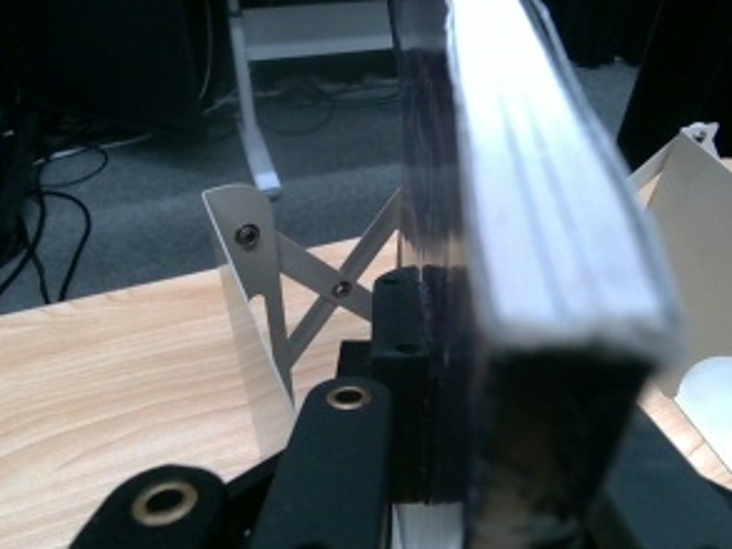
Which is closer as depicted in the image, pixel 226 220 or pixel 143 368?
pixel 226 220

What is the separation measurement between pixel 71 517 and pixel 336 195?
134.4 cm

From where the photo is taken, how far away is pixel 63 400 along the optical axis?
1.055 ft

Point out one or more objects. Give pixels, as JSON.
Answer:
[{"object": "book", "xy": [555, 245]}]

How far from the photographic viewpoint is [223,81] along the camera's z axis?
188.6cm

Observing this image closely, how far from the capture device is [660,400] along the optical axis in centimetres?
32.4

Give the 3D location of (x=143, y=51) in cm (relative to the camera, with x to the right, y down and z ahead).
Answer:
(-58.1, -58.6, 144.5)

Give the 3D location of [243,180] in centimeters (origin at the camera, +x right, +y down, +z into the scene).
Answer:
(-35.8, -27.5, 161.2)

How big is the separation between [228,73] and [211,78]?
0.274 ft

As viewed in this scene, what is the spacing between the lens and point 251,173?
5.357ft

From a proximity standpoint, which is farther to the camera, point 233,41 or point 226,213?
point 233,41

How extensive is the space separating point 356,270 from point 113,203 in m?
1.47

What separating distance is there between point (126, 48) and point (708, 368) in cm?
155.2

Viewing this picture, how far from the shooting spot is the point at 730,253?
0.802 feet

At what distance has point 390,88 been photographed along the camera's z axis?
207.7cm

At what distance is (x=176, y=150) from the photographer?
1.72 meters

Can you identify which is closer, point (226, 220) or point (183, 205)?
point (226, 220)

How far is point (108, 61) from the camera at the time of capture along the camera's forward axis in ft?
4.95
